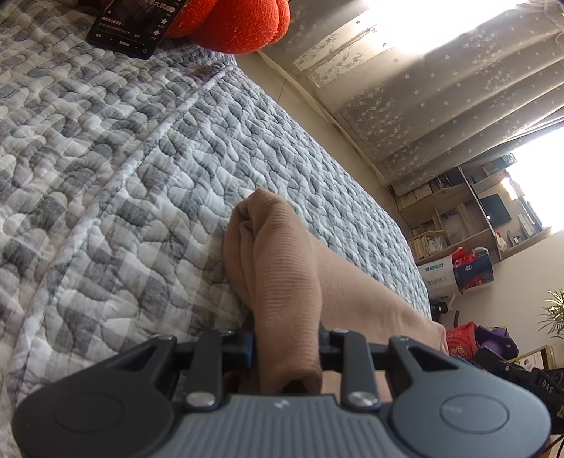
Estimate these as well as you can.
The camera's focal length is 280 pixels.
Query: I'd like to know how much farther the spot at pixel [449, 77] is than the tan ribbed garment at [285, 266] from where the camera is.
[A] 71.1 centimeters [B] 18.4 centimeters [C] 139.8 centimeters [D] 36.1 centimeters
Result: [C] 139.8 centimeters
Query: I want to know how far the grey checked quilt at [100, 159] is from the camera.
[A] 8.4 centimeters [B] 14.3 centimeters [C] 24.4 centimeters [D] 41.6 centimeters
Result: [B] 14.3 centimeters
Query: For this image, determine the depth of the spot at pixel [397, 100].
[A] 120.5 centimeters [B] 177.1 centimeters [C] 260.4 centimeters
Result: [B] 177.1 centimeters
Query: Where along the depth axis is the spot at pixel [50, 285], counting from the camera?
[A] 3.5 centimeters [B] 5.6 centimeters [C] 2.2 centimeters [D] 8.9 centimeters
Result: [D] 8.9 centimeters
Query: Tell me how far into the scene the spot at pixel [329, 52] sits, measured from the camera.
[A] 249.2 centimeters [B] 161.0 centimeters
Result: [B] 161.0 centimeters
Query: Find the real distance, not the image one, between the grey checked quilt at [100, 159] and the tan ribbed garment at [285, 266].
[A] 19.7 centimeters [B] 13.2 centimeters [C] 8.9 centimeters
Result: [B] 13.2 centimeters
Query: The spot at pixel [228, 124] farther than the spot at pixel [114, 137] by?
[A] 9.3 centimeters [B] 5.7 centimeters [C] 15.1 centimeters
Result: [A] 9.3 centimeters
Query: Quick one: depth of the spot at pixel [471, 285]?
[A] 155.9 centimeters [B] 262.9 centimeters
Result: [A] 155.9 centimeters
